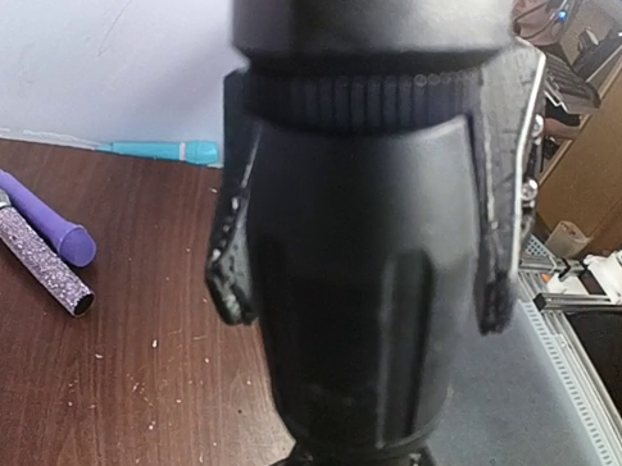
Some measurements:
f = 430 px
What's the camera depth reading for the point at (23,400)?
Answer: 364 mm or so.
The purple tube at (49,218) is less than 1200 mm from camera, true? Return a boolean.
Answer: True
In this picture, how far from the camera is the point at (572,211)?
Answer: The point at (572,211) sits about 2323 mm away.
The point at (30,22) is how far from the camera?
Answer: Depth: 562 mm.
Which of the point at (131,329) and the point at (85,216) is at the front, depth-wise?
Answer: The closer one is the point at (131,329).
